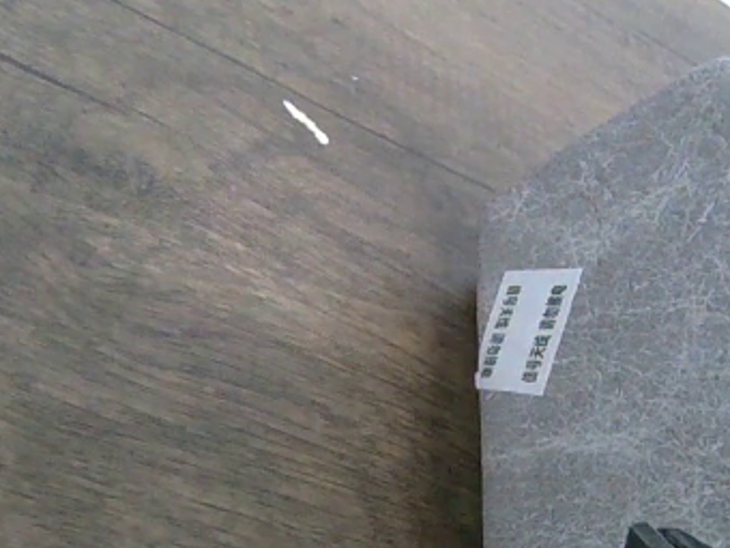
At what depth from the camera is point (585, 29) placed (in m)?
0.337

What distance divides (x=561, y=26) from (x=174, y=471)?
0.247 meters

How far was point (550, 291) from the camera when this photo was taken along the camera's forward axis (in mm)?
172

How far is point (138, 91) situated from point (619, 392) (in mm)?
116

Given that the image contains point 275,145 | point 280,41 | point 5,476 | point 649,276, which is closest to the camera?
point 5,476

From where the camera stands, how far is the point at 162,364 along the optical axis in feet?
0.502

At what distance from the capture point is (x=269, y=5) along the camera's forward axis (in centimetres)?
22.5

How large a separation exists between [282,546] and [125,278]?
58 millimetres

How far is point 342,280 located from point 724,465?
0.091m

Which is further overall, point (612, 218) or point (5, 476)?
point (612, 218)

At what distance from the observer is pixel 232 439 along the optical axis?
155mm

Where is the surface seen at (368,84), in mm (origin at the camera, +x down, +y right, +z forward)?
(-52, 1, 234)

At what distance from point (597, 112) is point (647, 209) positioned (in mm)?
157

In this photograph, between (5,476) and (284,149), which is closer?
(5,476)

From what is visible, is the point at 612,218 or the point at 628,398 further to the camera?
the point at 612,218

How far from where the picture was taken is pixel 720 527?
0.123 m

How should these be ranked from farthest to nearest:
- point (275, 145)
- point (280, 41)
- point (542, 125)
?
point (542, 125)
point (280, 41)
point (275, 145)

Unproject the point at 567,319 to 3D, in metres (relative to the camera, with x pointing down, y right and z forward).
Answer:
(0.009, 0.038, 0.165)

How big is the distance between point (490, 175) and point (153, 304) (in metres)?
0.123

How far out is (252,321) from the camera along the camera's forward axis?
17.0 cm

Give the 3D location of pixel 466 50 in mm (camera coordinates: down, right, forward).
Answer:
(-72, 32, 275)

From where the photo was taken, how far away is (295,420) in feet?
0.541

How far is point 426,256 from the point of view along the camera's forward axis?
0.213 m
